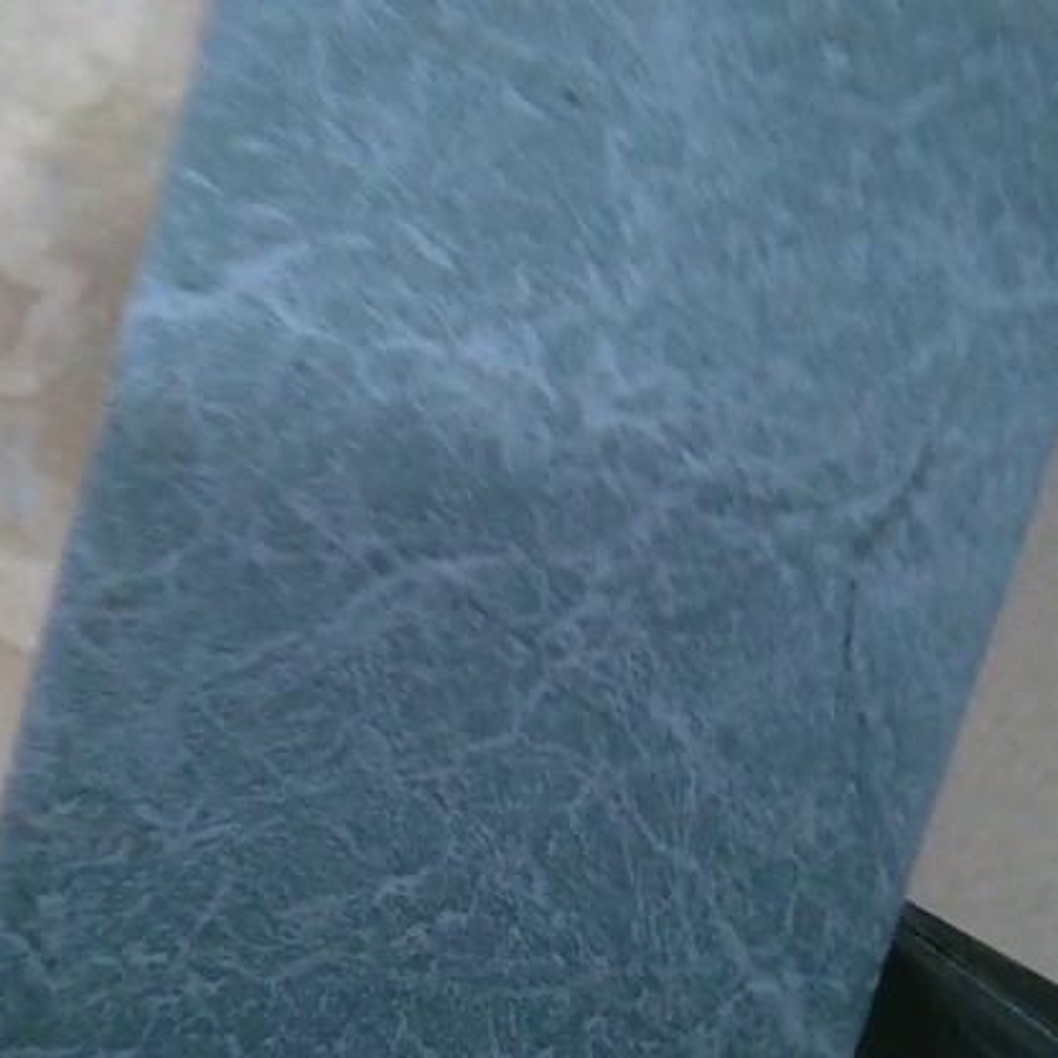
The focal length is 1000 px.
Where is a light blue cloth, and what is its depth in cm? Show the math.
Location: (598, 357)
Edges: (87, 489), (961, 715)
Size in the image = √((961 − 87)² + (715 − 489)²) = 903 px
True size ≈ 6.3 cm
Distance from the camera = focal length × true size / size in the image = 1000 × 6.3 / 903 = 7.0 cm
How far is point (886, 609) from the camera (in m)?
0.067
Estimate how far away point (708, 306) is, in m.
0.067
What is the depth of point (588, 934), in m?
0.070
